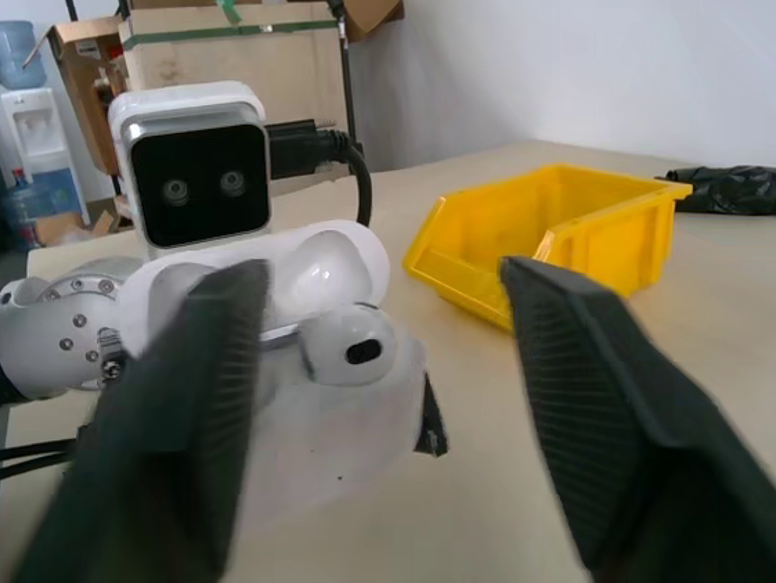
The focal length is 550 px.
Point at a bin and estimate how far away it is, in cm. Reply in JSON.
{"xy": [595, 223], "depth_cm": 34.9}
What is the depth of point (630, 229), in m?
0.38
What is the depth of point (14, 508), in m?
0.28
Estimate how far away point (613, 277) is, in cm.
38.7
